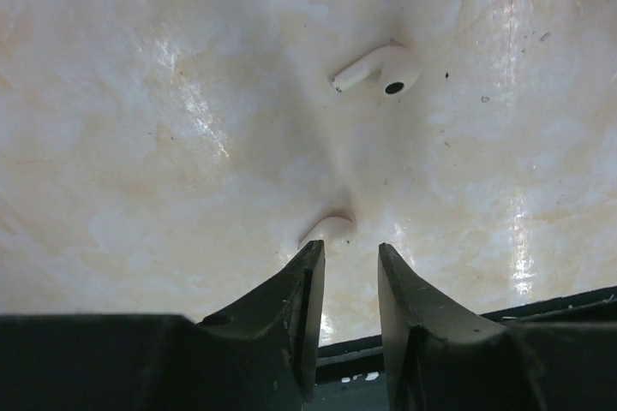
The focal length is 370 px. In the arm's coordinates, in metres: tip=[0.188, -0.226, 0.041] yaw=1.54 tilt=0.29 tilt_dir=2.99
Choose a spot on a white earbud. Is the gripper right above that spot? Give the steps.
White earbud: pixel (391, 60)
Spot straight below the gripper: (345, 210)
Gap right in the image: about 0.016 m
Gap up in the image: about 0.070 m
Image right, in the arm's axes = (cos(yaw), sin(yaw)) = (cos(1.54), sin(1.54)) = (0.031, 1.000)
Image up, in the arm's axes = (-sin(yaw), cos(yaw)) = (-1.000, 0.031)
Move = gap right * image right + gap up * image up = 0.016 * (0.031, 1.000) + 0.070 * (-1.000, 0.031) = (-0.070, 0.018) m
Goal = tip + move = (0.188, -0.226) + (-0.070, 0.018) = (0.118, -0.208) m
Distance to move = sqrt((-0.070)^2 + 0.018^2) = 0.072 m
Lined up (within 0.02 m)? 0.072 >= 0.02, so no
